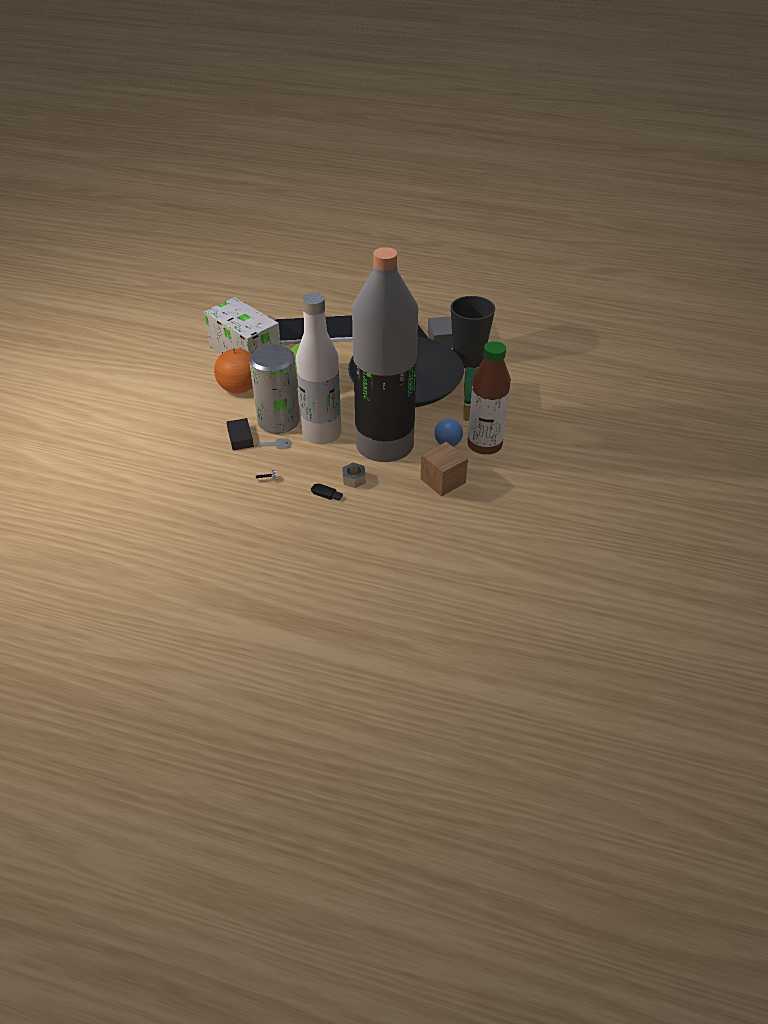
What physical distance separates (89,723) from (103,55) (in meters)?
2.35

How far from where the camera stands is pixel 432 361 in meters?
1.42

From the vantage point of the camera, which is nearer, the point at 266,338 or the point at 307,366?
the point at 307,366

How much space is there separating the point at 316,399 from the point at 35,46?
213.3cm

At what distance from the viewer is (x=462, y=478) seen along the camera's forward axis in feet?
4.01

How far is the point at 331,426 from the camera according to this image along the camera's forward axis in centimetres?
128.0

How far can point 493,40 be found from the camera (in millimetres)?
2692

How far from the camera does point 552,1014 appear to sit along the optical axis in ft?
2.46

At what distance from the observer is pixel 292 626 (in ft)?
3.45

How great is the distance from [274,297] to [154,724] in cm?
90.6

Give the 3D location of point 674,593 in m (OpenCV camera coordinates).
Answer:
(0.368, 0.103, 1.089)

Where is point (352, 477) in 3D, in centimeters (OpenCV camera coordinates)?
(-4.5, -4.9, 121.9)

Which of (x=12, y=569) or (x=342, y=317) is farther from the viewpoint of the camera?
(x=342, y=317)

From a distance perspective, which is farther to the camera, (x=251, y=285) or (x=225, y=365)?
(x=251, y=285)

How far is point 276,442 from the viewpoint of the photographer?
129.4 cm

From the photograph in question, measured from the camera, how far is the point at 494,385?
1194mm

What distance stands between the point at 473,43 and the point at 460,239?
128.5 centimetres
